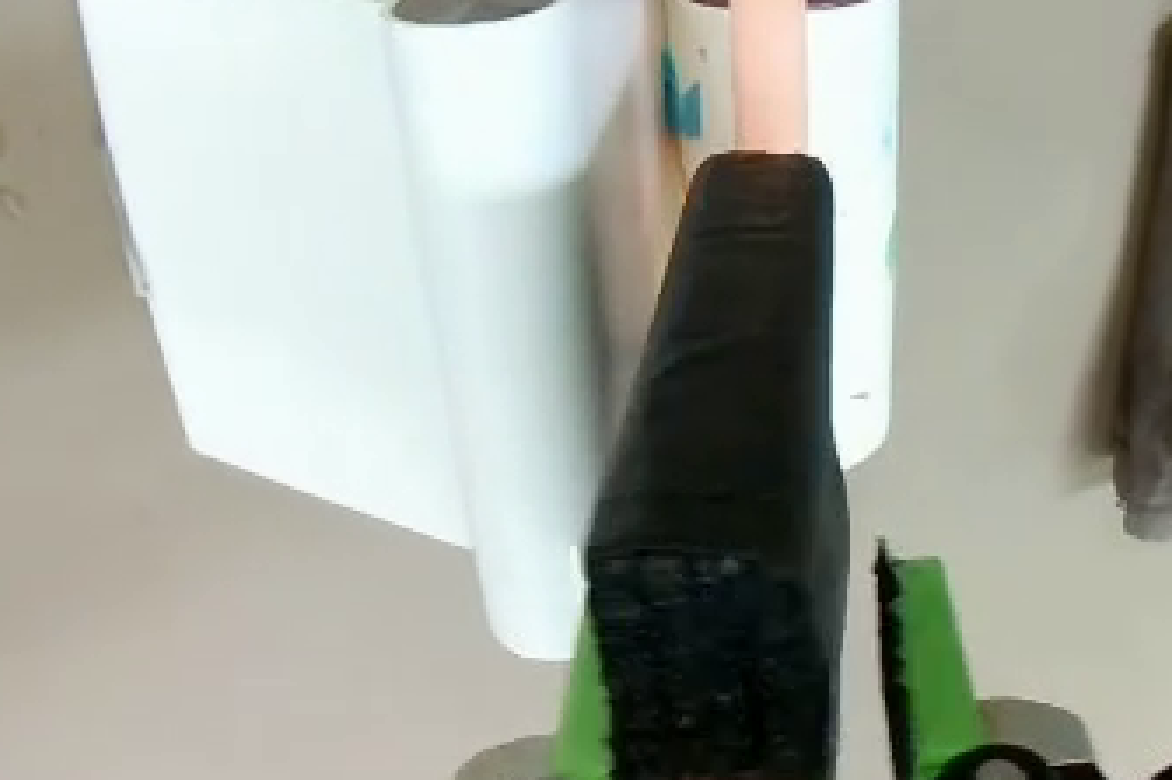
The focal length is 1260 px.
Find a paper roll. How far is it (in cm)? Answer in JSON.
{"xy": [495, 127], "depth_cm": 15.8}
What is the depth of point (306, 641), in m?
0.288
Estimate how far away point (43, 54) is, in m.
0.204
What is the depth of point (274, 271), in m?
0.209
